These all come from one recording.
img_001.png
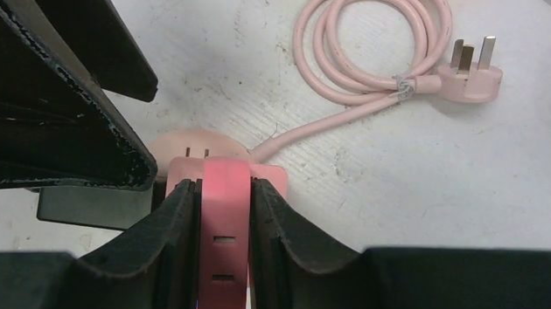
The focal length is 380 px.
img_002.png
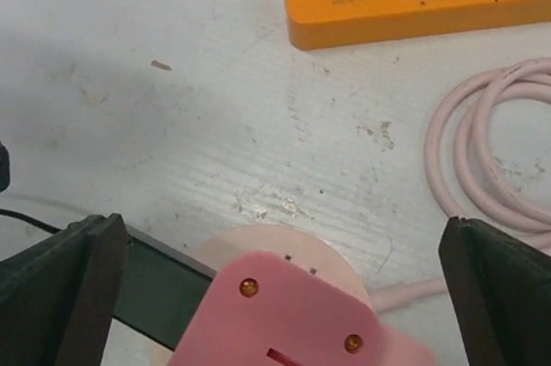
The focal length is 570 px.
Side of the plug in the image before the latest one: right.
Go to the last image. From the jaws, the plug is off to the left as seen in the photo.
